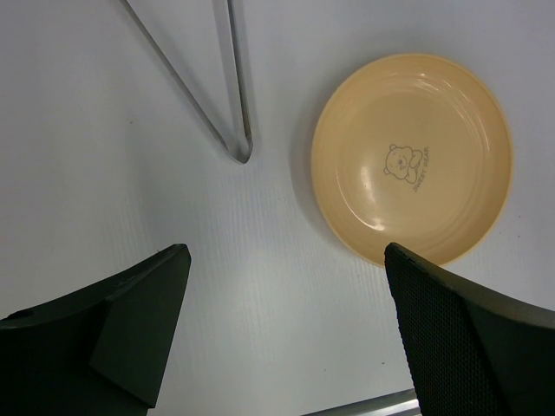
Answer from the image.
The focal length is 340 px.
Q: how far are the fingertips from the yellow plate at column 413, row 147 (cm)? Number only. 23.2
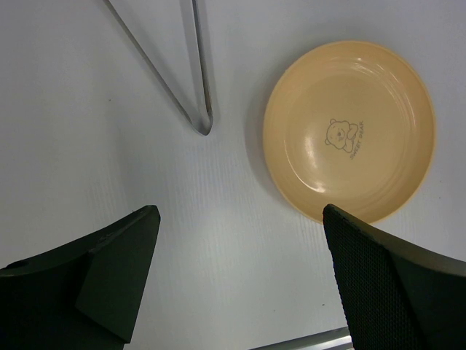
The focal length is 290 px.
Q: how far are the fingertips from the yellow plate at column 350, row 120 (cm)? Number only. 23.0
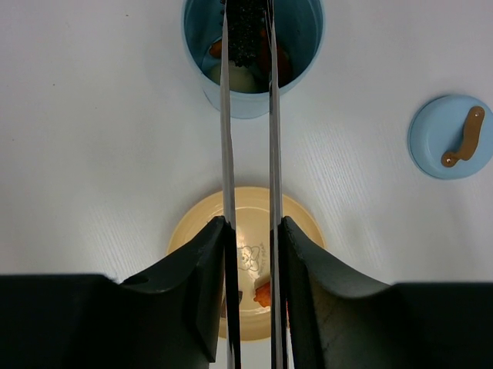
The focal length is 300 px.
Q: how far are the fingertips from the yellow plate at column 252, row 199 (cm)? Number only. 22.2
